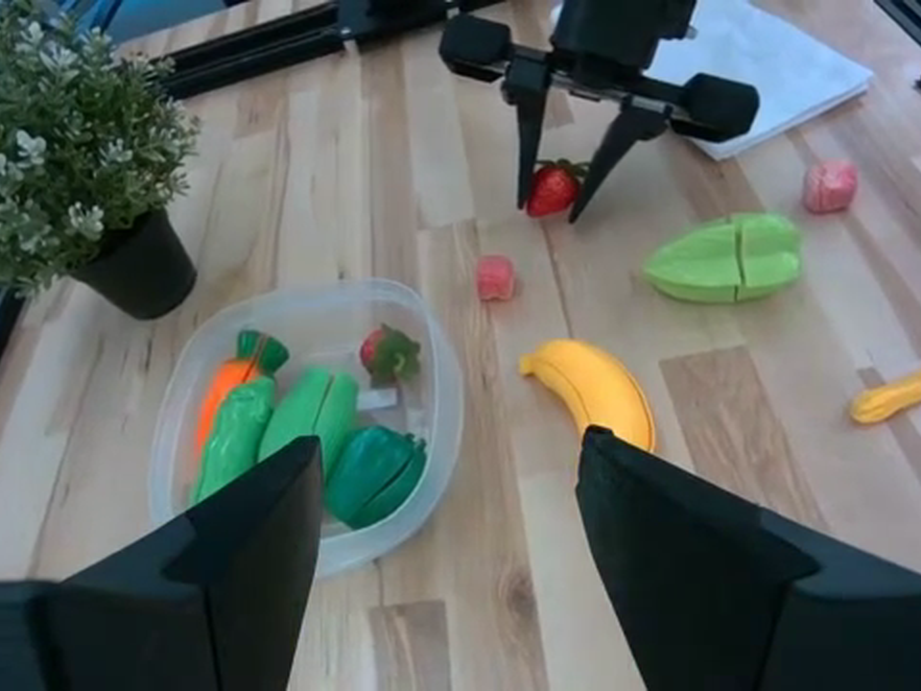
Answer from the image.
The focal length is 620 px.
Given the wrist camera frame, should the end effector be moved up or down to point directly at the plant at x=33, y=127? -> Up
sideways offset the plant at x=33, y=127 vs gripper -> 20.7 cm left
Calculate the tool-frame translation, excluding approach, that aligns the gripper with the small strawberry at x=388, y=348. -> 1.1 cm left, then 6.5 cm down
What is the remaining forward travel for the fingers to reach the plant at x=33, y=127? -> 26.4 cm
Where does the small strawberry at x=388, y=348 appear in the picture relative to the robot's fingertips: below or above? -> Above
